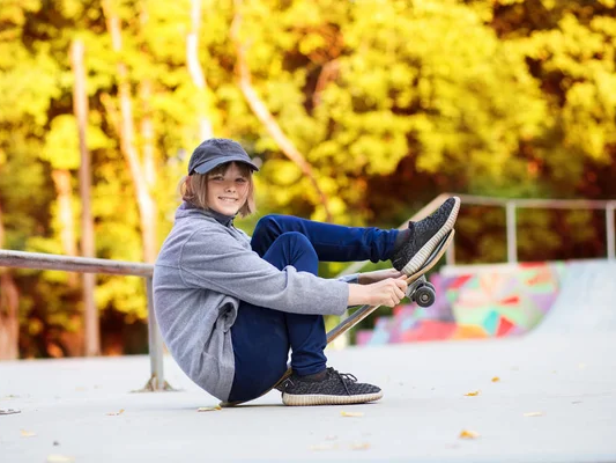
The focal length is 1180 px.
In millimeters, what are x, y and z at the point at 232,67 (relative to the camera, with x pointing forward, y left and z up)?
(23685, 1508, 3284)

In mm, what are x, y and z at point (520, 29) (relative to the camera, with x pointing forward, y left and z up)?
(22884, -4112, 3900)

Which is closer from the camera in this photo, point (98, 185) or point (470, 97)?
point (470, 97)

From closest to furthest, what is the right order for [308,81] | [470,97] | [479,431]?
1. [479,431]
2. [470,97]
3. [308,81]

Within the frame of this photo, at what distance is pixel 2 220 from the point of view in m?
24.2

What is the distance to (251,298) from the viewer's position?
432 cm

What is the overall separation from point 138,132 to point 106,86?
118 cm

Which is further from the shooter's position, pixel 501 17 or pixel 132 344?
pixel 132 344

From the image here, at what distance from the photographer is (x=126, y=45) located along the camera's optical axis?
21.9 m

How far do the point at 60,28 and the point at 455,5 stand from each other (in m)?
7.37

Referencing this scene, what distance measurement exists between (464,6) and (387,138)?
274cm

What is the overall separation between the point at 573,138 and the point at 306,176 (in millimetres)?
5015

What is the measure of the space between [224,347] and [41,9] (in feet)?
62.0

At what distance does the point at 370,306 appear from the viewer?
4.91m

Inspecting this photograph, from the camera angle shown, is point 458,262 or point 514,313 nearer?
point 514,313

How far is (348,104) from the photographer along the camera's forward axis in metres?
21.4

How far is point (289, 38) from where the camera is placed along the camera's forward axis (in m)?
22.5

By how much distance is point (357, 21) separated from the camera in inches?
816

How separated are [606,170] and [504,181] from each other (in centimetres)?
339

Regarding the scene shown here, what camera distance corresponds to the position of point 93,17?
2276cm

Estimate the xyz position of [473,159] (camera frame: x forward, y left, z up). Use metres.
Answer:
(21.57, -3.01, 1.32)

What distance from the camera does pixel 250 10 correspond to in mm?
21316

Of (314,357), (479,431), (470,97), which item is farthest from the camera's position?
(470,97)
